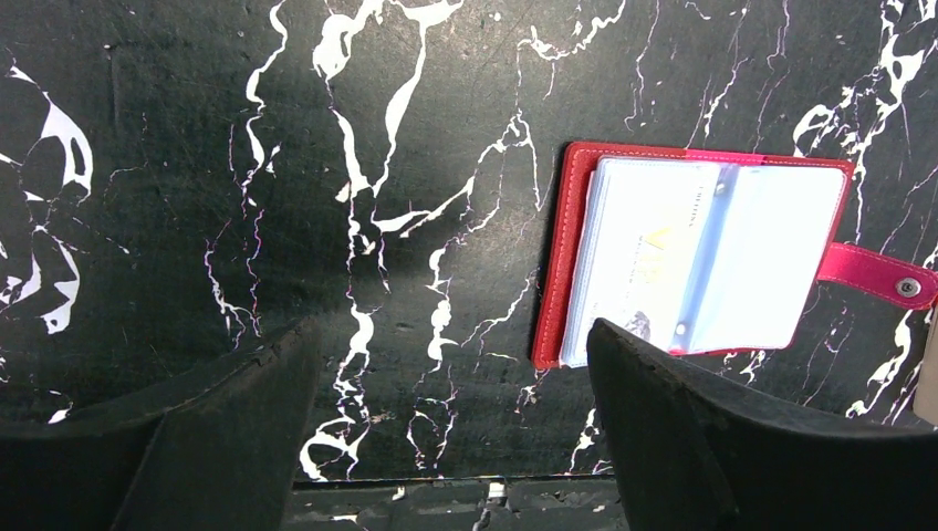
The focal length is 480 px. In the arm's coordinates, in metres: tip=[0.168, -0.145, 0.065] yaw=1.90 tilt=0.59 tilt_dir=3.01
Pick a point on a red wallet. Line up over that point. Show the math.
Red wallet: pixel (857, 268)
Where the gripper would land: (418, 270)
Error right in the picture ≈ 0.230 m
Error up in the picture ≈ -0.015 m
Picture right, in the arm's axes = (cos(yaw), sin(yaw)) = (cos(1.90), sin(1.90)) = (-0.323, 0.946)
Picture up, in the arm's axes = (-sin(yaw), cos(yaw)) = (-0.946, -0.323)
Move = error right * picture right + error up * picture up = 0.230 * (-0.323, 0.946) + (-0.015) * (-0.946, -0.323) = (-0.060, 0.222) m
Goal = tip + move = (0.168, -0.145) + (-0.060, 0.222) = (0.108, 0.077) m
Length of the move = sqrt((-0.060)^2 + 0.222^2) = 0.230 m
Already lined up (within 0.02 m)? 0.230 >= 0.02, so no
